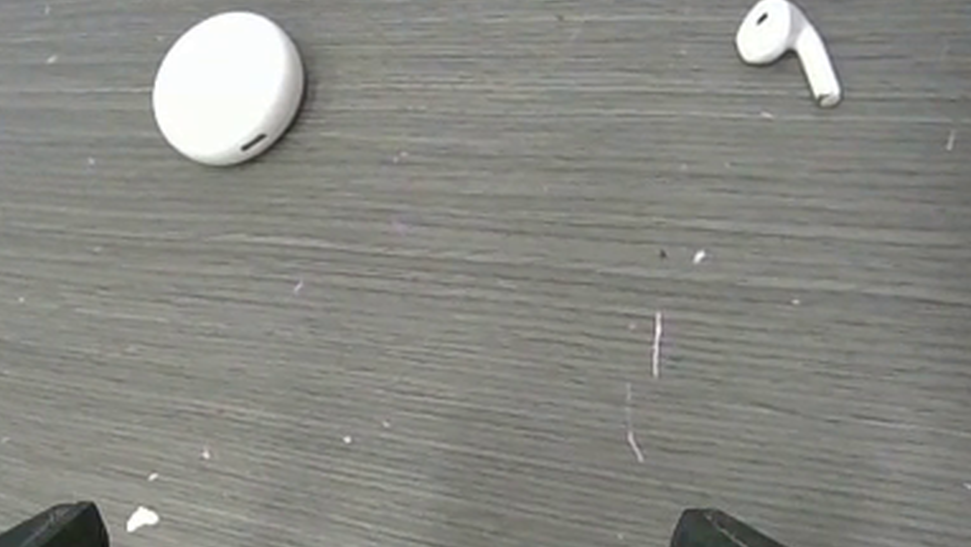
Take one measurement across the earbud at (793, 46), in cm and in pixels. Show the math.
Physical size ~ 2.6 cm
Edge pixels: (745, 18), (835, 71)
Apparent size = sqrt((835 - 745)**2 + (71 - 18)**2) = 104 px
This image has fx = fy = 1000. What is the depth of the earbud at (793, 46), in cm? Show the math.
Distance from the camera = focal length * physical size / apparent size = 1000 * 2.6 / 104 = 25.0 cm
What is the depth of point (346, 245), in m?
0.291
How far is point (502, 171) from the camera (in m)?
0.278
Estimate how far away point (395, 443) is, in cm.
26.7
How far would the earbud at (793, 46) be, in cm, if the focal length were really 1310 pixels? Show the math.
Distance from the camera = focal length * physical size / apparent size = 1310 * 2.6 / 104 = 32.8 cm
